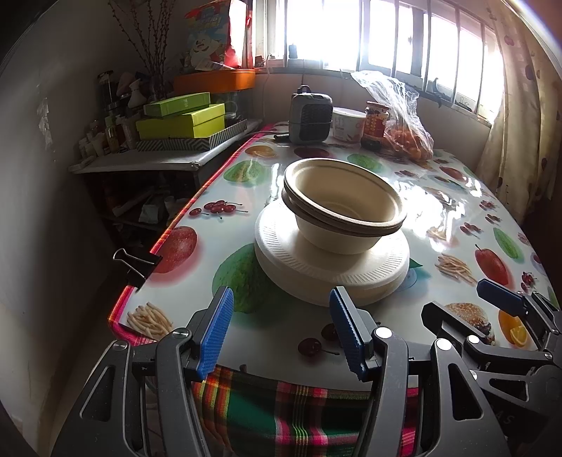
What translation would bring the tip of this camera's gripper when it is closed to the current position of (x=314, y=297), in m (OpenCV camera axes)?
(0.030, 0.018, 0.048)

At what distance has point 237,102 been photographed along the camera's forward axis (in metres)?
0.66

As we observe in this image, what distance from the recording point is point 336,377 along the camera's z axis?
141 mm

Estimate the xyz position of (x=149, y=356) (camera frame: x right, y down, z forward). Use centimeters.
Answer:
(-5.2, 4.8, 6.4)

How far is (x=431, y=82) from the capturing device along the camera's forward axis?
0.55 metres

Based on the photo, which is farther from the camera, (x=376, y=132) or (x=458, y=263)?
(x=376, y=132)

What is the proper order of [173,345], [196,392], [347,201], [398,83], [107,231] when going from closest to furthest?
[173,345] < [196,392] < [347,201] < [398,83] < [107,231]

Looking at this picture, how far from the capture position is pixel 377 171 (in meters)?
0.41

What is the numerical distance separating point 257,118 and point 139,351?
901 mm

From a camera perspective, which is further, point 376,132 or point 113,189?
point 113,189

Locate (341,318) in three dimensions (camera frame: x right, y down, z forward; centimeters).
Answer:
(2.9, 3.9, 9.4)

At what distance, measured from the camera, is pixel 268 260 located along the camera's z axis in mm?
195

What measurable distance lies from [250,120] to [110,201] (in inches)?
27.48

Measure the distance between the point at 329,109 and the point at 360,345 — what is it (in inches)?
21.26

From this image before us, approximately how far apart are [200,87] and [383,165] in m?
0.63

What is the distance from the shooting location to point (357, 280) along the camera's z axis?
175 mm

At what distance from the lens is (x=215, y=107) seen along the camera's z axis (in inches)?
20.53

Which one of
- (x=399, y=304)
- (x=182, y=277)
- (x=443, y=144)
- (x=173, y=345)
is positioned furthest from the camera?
(x=443, y=144)

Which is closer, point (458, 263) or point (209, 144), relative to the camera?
point (458, 263)

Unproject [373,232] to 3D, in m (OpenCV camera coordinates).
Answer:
(0.075, -0.003, 0.162)

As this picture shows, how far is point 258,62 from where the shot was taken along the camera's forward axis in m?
0.68

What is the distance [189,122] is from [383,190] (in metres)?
0.49

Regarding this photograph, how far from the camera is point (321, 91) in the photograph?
0.69 meters

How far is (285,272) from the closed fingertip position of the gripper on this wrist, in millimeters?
55

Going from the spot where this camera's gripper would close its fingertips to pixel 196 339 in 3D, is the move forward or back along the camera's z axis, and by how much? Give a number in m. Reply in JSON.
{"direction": "back", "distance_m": 0.057}

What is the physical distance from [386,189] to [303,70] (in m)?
0.72

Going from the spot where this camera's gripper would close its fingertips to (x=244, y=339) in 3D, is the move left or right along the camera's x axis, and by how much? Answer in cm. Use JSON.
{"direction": "left", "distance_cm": 3.0}
